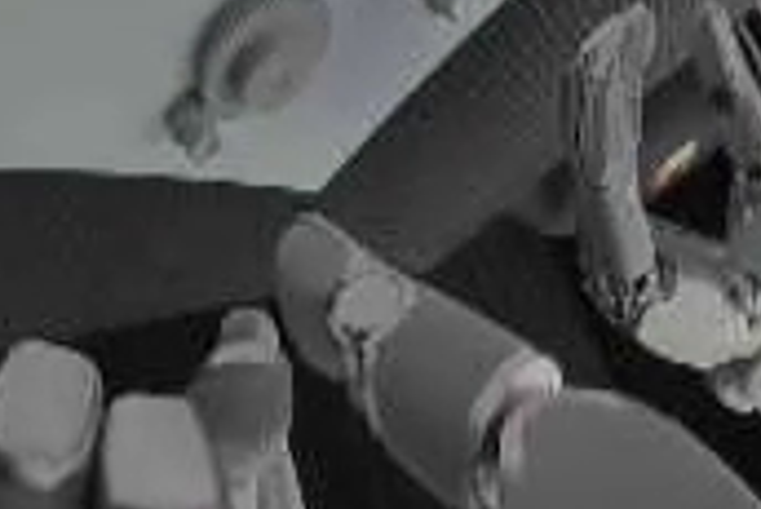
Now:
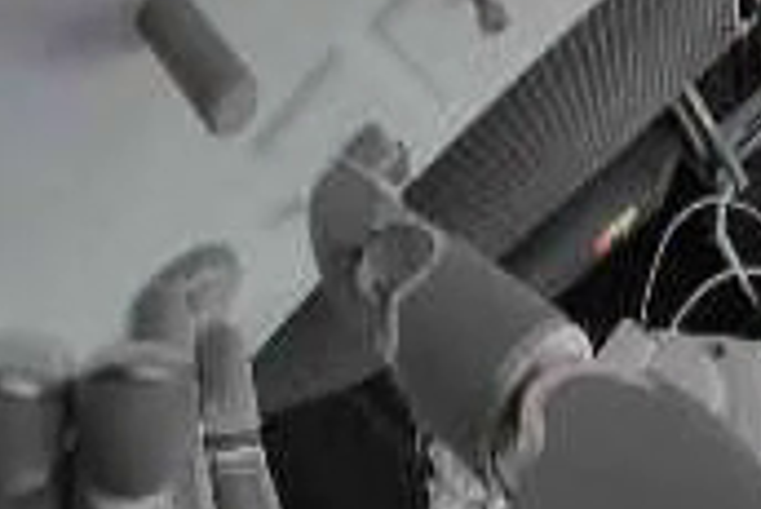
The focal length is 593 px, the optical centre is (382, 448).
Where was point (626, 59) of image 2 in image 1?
out of view
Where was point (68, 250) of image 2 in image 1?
out of view
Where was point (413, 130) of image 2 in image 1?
out of view
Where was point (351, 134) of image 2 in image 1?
out of view
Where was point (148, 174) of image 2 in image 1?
out of view
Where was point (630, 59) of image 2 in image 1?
out of view
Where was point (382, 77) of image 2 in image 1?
out of view
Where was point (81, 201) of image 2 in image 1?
out of view
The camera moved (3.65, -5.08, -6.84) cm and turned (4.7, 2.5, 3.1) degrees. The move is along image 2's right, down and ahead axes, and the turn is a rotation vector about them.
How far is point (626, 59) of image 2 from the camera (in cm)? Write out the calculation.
Same point in image 1: out of view, so can't triangulate
Estimated depth ~ 44.1 cm
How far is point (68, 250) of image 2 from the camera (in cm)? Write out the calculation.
Same point in image 1: out of view, so can't triangulate
Estimated depth ~ 20.9 cm
